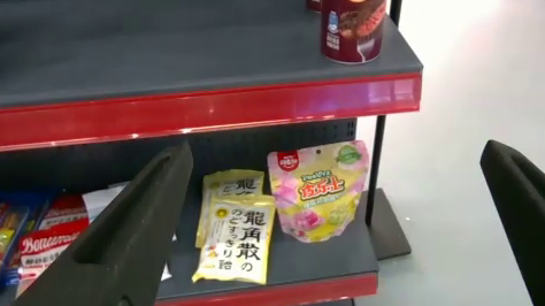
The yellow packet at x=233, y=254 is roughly 11.9 centimeters across.
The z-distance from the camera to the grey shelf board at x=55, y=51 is 43.8 centimeters.
